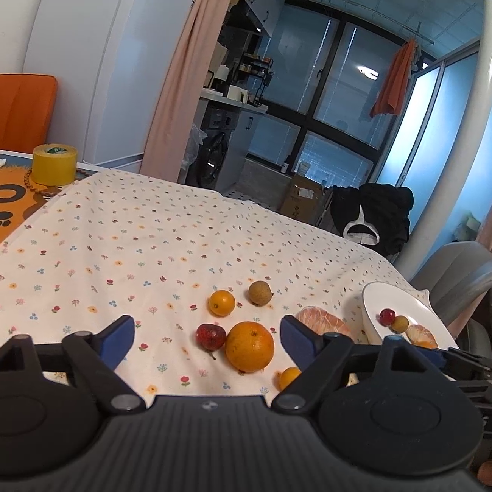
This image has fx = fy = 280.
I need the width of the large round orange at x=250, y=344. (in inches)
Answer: 1.6
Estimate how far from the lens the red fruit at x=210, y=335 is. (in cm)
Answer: 22.8
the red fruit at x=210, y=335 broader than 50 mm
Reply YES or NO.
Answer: NO
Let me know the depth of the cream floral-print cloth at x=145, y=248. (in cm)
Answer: 32.8
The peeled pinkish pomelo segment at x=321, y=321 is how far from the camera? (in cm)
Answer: 28.9
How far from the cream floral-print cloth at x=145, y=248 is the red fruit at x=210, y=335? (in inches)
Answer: 5.7
